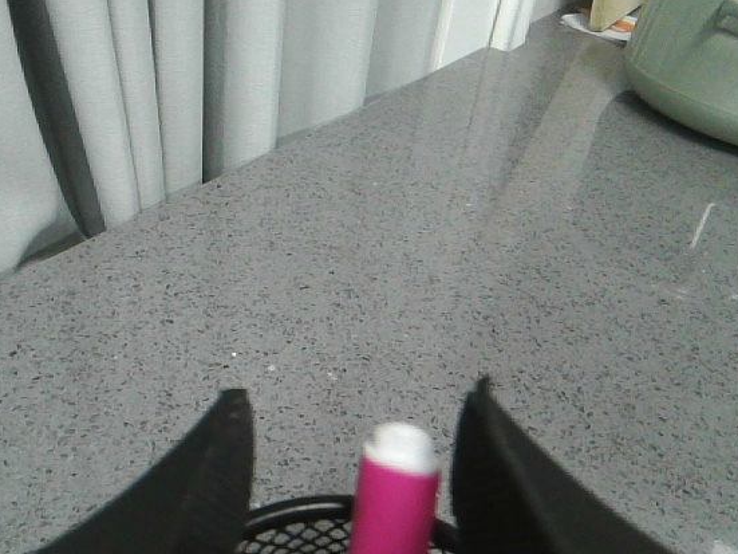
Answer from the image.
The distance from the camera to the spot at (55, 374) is 27.1 centimeters.
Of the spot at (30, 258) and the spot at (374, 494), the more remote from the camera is the spot at (30, 258).
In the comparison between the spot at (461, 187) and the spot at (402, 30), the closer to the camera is the spot at (461, 187).
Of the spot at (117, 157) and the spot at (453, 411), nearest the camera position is the spot at (453, 411).
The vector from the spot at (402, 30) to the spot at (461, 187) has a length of 19.3 centimeters.
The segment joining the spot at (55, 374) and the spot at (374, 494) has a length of 21.3 centimeters.
